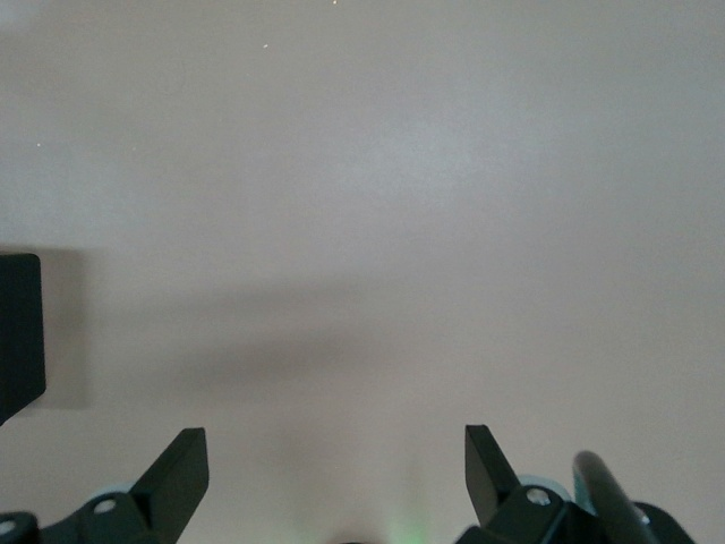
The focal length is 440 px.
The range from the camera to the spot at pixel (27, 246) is 65.0 centimeters.
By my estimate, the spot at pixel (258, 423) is 69.2 centimeters from the camera.
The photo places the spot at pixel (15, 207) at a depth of 64.3 centimeters.
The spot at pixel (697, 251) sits 65.0 centimeters from the camera.
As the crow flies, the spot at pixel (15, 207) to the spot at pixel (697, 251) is 101.7 centimeters.
